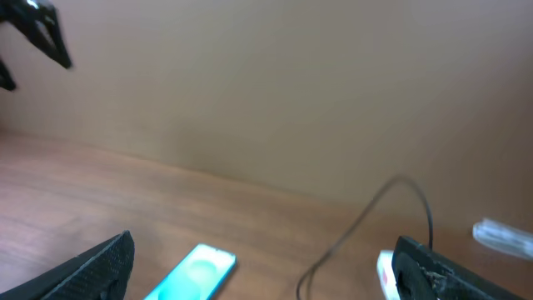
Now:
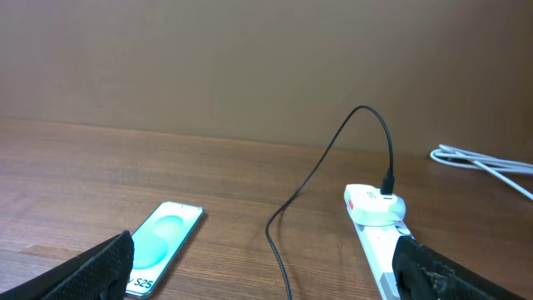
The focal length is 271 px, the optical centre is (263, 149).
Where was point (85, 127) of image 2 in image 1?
[135, 158]
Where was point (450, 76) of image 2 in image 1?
[496, 153]
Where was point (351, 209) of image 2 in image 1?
[384, 282]
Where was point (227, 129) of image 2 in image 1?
[264, 178]
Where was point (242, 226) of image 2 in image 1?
[272, 282]
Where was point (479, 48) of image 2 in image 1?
[529, 130]
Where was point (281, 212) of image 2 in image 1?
[311, 273]
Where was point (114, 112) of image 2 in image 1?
[163, 148]
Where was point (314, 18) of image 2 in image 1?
[359, 86]
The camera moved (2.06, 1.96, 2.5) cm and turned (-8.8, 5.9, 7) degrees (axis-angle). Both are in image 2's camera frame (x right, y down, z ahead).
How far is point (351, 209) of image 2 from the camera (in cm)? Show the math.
Match in image 1: (384, 282)
Lens distortion: small
Corrected for the turn = (384, 282) rotated by (8.8, -5.9, -7) degrees = (358, 217)
Parallax in y = 217 - 209 = 8 px, too small to triangulate
Depth by eye ~ 37.2 cm
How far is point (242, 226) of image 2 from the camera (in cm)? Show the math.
Match in image 1: (272, 282)
Lens distortion: small
Corrected for the turn = (272, 282) rotated by (8.8, -5.9, -7) degrees = (257, 233)
Parallax in x = 257 - 242 = 15 px
Pixels from centre = 257 - 263 = -6 px
Depth = (focal length * move right - pixels from centre * move ahead) / parallax = (271 * 2.06 - (-6) * 2.5) / 15 = (558.26 - (-15)) / 15 = 573.26 / 15 = 38.2 cm
